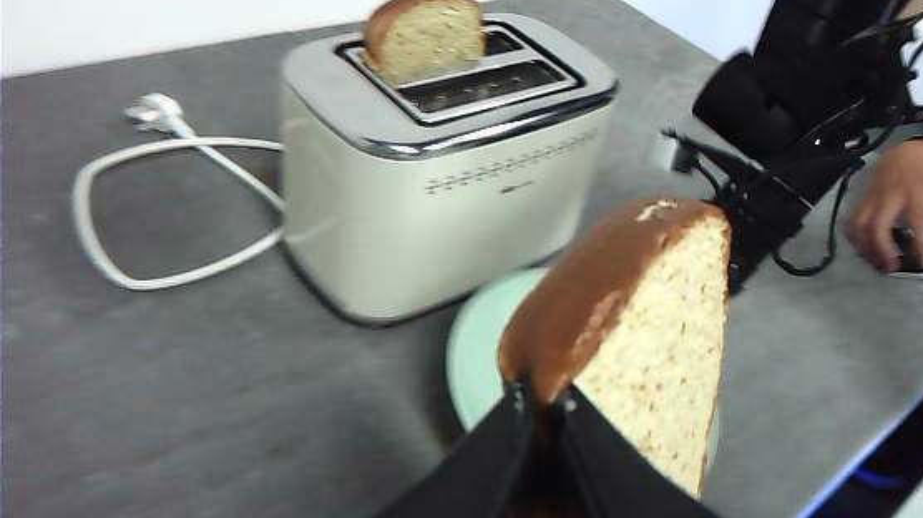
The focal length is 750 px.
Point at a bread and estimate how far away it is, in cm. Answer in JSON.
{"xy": [425, 32], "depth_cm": 55.6}
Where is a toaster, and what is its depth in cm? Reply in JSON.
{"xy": [437, 185], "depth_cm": 51.0}
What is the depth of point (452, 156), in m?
0.501
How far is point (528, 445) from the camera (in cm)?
10.9
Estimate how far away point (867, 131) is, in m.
0.510
